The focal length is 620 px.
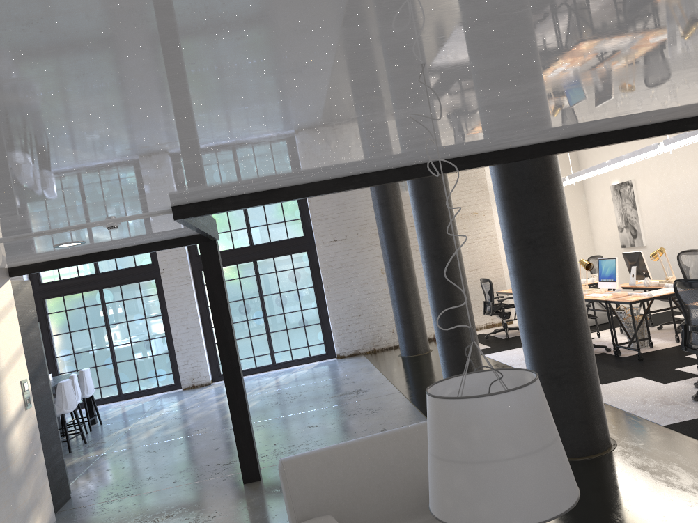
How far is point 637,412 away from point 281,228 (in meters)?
8.17

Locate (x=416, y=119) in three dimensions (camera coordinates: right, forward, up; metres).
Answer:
(0.28, 2.55, 0.58)

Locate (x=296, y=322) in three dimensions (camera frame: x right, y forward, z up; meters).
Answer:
(-1.05, 12.33, -1.21)

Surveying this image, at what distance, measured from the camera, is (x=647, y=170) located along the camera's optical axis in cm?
1045

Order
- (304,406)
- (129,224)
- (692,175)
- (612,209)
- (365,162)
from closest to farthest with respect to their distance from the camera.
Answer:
(365,162) < (129,224) < (304,406) < (692,175) < (612,209)

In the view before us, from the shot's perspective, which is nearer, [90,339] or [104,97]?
[104,97]

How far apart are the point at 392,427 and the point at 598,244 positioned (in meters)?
7.84

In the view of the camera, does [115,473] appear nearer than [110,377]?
Yes

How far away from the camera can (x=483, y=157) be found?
386cm

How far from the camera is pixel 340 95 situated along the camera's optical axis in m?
1.99

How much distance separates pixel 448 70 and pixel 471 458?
1.16m

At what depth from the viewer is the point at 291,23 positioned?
135cm

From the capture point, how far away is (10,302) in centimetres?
540

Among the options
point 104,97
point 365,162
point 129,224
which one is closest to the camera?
point 104,97

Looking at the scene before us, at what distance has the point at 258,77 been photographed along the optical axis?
1665 millimetres

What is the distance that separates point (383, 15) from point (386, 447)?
8.29 feet

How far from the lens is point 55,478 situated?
5.79m

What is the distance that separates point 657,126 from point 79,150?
11.5 feet

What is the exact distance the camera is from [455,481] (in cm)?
167

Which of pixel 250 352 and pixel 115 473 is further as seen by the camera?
pixel 250 352

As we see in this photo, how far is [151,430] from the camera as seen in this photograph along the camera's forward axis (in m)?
8.56

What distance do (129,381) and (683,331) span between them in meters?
9.81

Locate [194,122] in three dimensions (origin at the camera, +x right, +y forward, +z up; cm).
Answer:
(-49, 198, 44)
